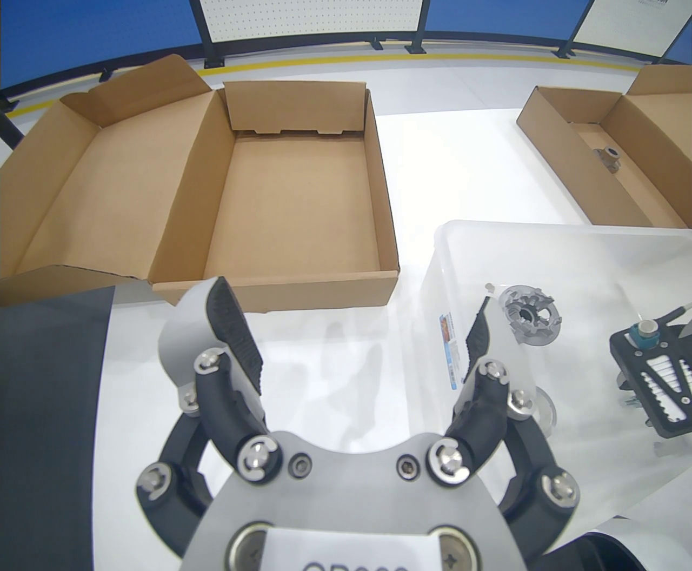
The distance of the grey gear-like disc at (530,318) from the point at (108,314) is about 44.0 centimetres.
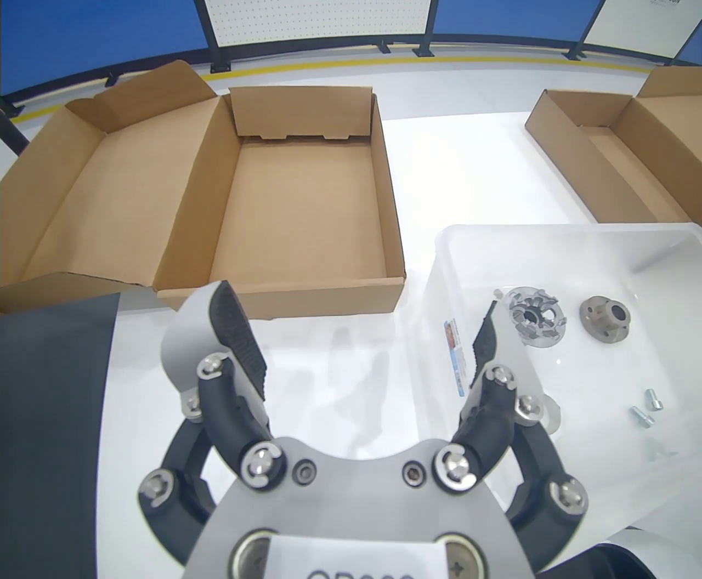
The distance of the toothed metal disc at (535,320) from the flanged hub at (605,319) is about 11.0 centimetres.
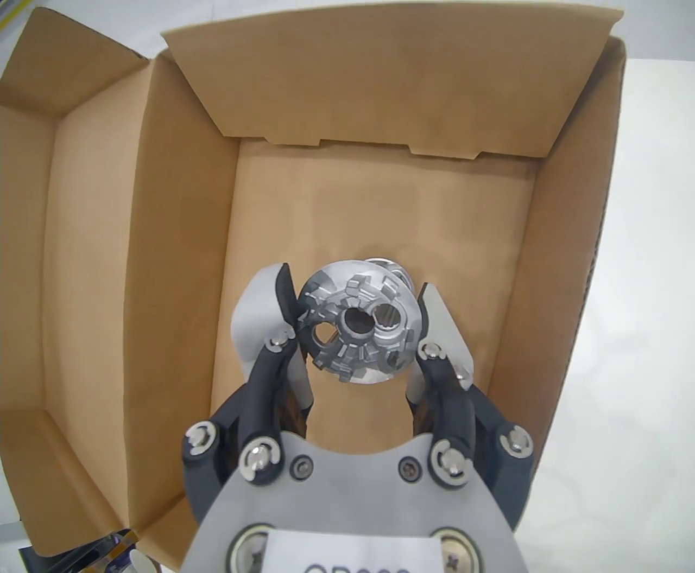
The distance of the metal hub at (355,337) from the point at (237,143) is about 16.3 centimetres.
